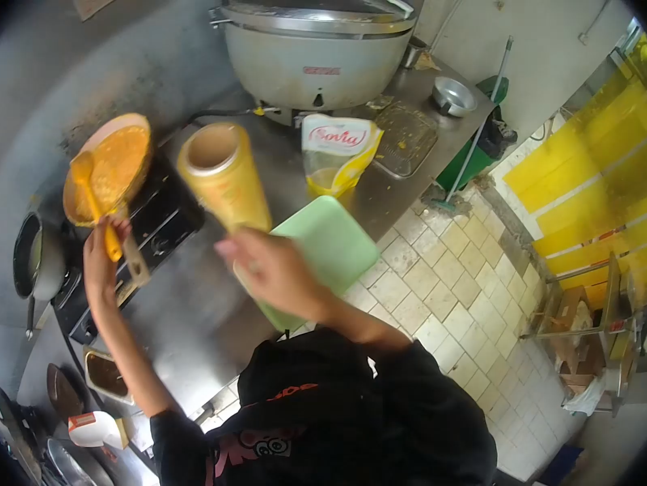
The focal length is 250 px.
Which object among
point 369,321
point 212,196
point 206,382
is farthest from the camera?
point 206,382

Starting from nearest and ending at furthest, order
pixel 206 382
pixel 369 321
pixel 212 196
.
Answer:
pixel 369 321, pixel 212 196, pixel 206 382

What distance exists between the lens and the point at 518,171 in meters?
1.34

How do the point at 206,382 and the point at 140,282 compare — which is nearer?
the point at 140,282

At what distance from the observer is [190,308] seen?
581 mm

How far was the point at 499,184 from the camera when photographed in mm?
1763

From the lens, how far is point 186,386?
49.8cm

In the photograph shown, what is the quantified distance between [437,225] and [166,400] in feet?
5.52

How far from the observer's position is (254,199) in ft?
1.51

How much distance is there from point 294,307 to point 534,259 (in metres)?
2.28

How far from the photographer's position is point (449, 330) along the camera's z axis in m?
1.42

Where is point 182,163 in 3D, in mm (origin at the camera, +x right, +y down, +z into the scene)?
(-205, -114, 308)

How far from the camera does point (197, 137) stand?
12.28 inches

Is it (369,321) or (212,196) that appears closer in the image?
(369,321)

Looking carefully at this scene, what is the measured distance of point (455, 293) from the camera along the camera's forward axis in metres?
1.46

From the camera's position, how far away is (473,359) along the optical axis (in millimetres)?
1349

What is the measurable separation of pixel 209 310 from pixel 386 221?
1.726 feet

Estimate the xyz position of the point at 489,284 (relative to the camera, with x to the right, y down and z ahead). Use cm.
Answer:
(120.6, 31.0, 149.7)

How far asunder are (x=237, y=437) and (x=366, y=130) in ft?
1.63

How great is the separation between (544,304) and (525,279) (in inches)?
13.59

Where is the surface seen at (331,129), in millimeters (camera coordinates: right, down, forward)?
(15, -210, 431)

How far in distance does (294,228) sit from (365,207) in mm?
201
